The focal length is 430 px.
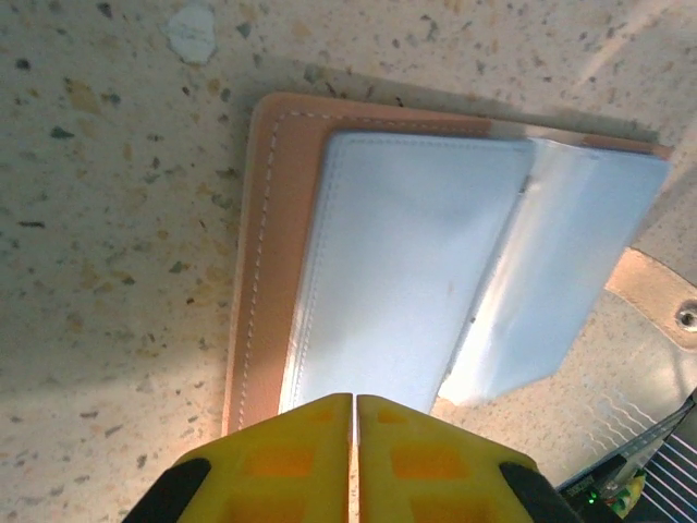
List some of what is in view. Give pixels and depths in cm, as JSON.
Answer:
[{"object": "open holder", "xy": [403, 272], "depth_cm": 10.3}]

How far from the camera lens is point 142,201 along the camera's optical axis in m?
0.07

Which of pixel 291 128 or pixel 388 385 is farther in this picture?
pixel 388 385

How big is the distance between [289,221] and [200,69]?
0.03 m

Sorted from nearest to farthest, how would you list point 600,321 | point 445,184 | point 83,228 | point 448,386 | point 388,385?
point 83,228 < point 445,184 < point 388,385 < point 448,386 < point 600,321

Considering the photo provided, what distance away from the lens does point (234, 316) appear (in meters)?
0.09

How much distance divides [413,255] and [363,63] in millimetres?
44

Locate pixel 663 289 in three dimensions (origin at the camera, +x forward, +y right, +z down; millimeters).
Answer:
(165, 124, 11)

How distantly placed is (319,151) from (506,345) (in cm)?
10.6

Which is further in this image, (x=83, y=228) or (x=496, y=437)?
(x=496, y=437)

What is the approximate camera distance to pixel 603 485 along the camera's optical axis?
0.47m

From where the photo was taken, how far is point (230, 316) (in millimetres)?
94

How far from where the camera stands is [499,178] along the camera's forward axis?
0.10m

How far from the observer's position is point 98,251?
7.2 centimetres

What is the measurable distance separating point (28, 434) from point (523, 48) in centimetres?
13.5

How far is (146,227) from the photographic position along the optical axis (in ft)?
0.24

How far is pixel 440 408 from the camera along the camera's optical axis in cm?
17.3

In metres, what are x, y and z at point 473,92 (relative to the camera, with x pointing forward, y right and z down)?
(0.099, 0.029, -0.039)
